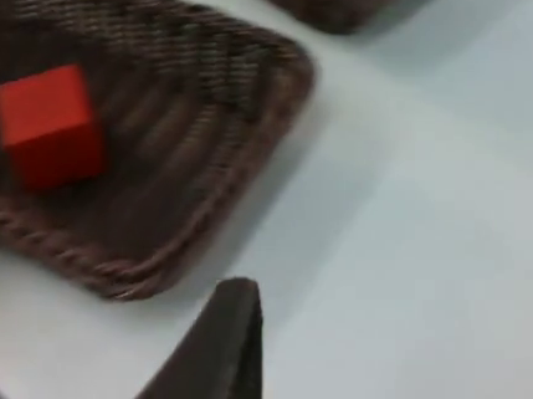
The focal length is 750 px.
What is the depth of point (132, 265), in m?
0.383
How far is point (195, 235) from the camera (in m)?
0.392
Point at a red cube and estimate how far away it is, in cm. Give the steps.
Location: (51, 137)
Endpoints: (33, 76), (64, 182)
Apparent span = sqrt((64 - 33)**2 + (182 - 76)**2) = 110 px
Physical span ~ 6.7 cm
Distance = focal length * physical span / apparent span = 750 * 6.7 / 110 = 45.7 cm
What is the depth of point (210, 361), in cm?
8.7
